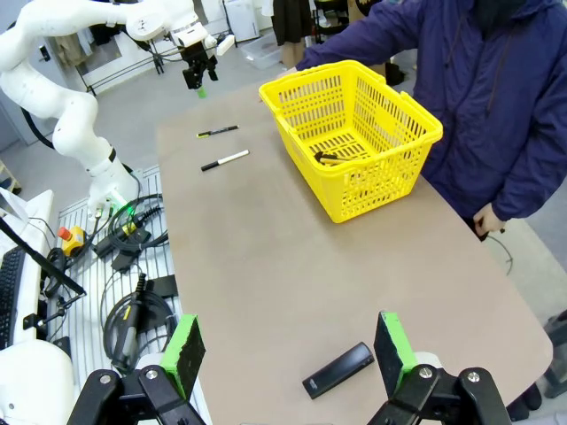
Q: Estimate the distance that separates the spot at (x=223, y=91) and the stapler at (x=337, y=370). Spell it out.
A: three hundred two centimetres
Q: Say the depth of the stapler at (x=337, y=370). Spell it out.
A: forty-four centimetres
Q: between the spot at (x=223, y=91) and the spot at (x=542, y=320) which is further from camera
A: the spot at (x=223, y=91)
